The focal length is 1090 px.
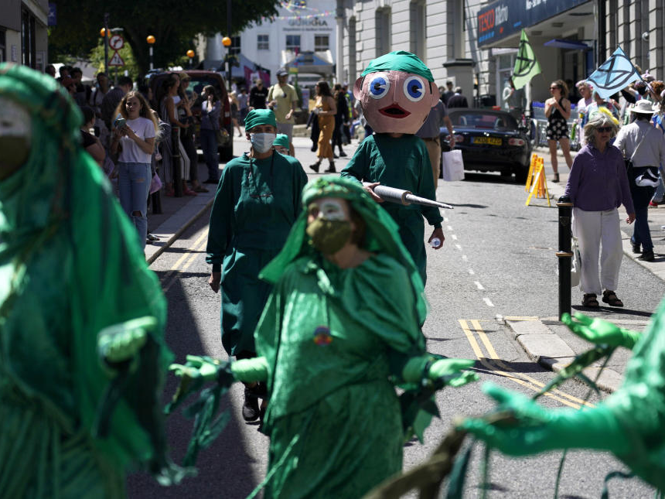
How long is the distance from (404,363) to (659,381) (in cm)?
124

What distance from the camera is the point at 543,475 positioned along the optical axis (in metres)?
5.59

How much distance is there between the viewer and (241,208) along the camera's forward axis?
20.8 ft

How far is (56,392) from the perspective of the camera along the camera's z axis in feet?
10.2

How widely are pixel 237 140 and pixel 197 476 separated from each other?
99.8ft

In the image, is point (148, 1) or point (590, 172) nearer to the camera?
point (590, 172)

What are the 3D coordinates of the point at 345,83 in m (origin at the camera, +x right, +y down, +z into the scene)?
(0.67, -8.66, 57.26)

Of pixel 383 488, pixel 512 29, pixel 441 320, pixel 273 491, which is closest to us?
pixel 383 488

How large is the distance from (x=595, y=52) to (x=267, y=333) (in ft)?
79.5

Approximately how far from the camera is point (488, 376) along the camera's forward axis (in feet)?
24.9

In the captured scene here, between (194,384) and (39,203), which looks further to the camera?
(194,384)

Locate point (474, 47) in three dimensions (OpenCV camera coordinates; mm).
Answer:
(5597, -7961, 43199)

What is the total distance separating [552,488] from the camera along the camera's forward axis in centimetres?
541

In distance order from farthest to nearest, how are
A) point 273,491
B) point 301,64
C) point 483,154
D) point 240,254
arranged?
point 301,64
point 483,154
point 240,254
point 273,491

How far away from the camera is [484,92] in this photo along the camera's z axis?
41.8m

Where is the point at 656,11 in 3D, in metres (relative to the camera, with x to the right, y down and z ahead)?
(7.06, -5.20, 23.93)

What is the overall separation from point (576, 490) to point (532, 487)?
217mm

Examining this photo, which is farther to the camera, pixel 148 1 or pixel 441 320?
pixel 148 1

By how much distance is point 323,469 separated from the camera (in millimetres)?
3910

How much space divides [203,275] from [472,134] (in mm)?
10774

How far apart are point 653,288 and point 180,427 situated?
621 centimetres

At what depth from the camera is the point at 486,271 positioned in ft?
39.1

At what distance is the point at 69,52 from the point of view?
245 ft
